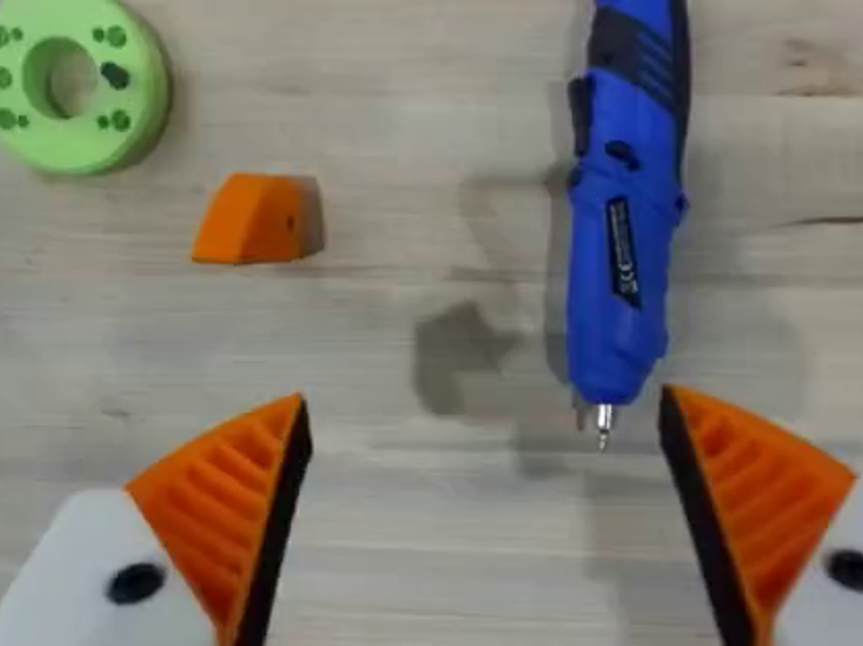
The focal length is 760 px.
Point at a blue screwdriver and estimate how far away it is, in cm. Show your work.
Location: (632, 91)
Edges: (573, 224), (678, 225)
Apparent size = √((678 − 573)² + (225 − 224)²) = 105 px
True size ≈ 4.8 cm
Distance = focal length × true size ÷ apparent size = 760 × 4.8 ÷ 105 = 34.7 cm
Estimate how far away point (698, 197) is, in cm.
37.1
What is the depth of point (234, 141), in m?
0.38
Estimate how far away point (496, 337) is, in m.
0.39
